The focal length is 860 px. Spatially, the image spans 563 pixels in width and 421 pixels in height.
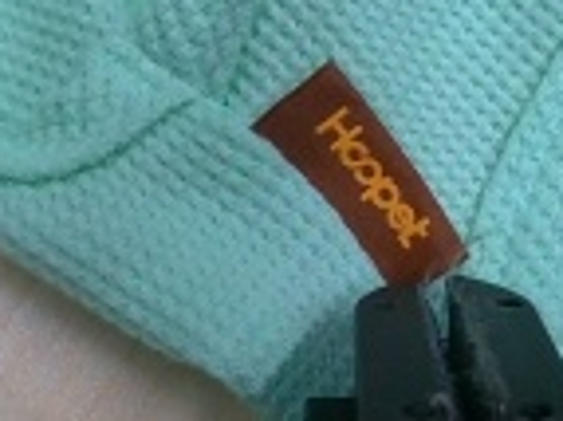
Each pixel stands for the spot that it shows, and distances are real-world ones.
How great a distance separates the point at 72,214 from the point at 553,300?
5.5 cm

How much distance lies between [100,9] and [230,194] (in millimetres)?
28

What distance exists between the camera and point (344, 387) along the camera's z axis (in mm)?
89

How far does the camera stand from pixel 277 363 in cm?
8.9

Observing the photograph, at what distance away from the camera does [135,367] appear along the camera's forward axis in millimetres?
92

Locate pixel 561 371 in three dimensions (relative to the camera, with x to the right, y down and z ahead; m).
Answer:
(0.027, 0.015, 0.078)

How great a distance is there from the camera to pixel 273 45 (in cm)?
10.6

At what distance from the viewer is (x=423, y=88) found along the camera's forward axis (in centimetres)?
10.6

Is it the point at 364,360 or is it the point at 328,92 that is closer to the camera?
the point at 364,360

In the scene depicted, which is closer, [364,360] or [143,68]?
[364,360]

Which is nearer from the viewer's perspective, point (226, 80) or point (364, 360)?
point (364, 360)

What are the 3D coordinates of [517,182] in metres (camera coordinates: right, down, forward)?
(0.029, -0.003, 0.102)

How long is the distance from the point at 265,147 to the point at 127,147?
15 mm

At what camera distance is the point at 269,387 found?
0.288 feet

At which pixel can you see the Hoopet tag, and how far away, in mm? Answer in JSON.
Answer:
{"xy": [360, 186], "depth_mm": 100}

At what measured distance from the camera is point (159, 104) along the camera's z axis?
0.100m

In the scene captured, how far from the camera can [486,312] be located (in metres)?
0.089
